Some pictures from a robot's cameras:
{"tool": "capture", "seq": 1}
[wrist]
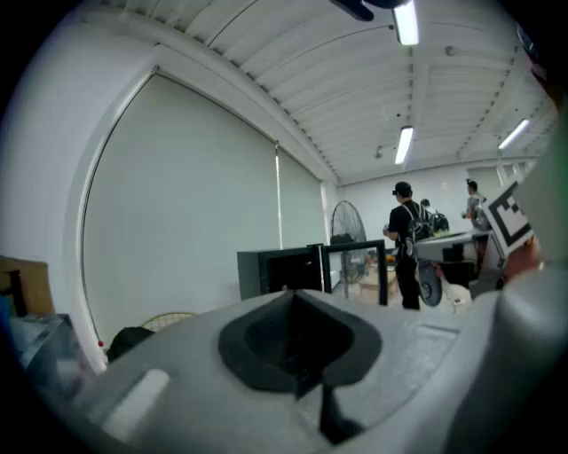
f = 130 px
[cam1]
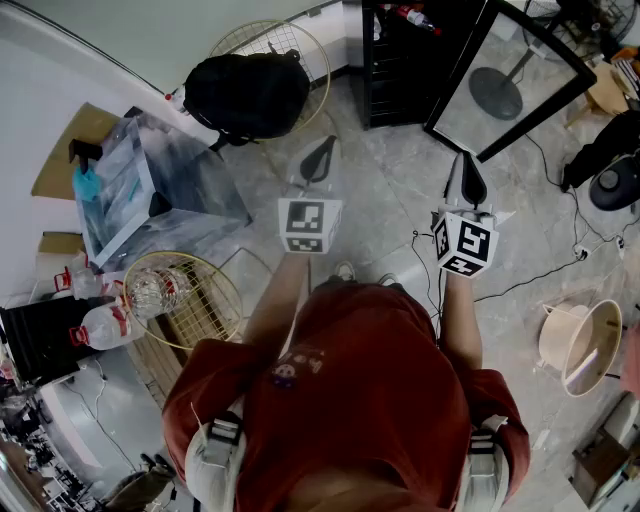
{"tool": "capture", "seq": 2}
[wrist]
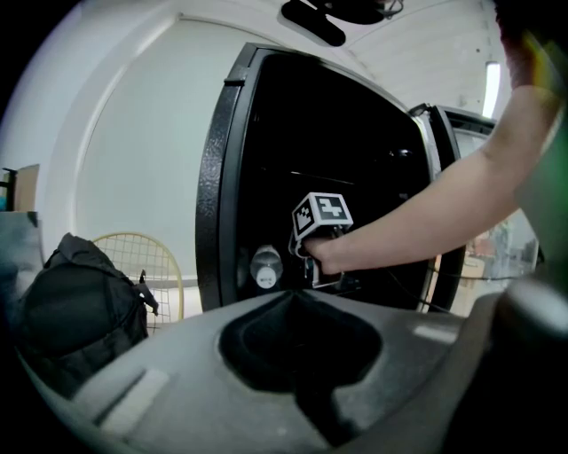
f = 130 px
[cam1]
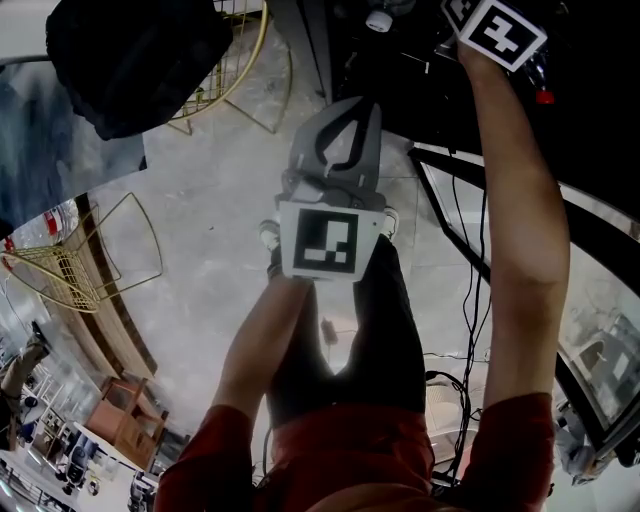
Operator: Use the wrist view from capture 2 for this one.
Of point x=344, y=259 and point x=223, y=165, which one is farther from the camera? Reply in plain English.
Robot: Of point x=223, y=165 and point x=344, y=259, the one sitting further away is point x=344, y=259.
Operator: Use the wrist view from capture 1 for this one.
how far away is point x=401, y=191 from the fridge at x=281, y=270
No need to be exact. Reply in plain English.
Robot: The fridge at x=281, y=270 and point x=401, y=191 are 149 cm apart.
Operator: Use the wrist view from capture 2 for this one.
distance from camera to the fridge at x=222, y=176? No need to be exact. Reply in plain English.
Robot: The fridge at x=222, y=176 has a depth from the camera of 10 cm.
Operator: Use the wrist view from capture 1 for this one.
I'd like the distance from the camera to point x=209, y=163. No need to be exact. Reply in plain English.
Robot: In camera coordinates, point x=209, y=163 has a depth of 99 cm.
